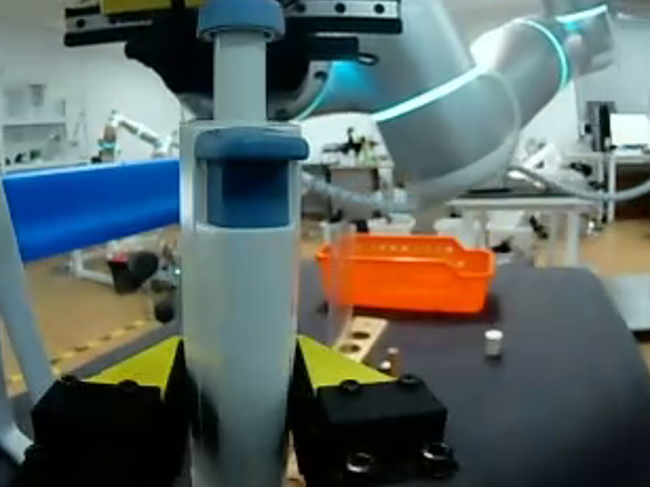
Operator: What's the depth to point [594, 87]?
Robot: 4.53 m.
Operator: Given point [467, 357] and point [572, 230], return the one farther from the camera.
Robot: Point [572, 230].
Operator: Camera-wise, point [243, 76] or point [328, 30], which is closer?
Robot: Point [243, 76].
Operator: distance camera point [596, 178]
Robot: 4.24 m.
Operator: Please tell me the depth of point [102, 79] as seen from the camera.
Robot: 4.81 m.
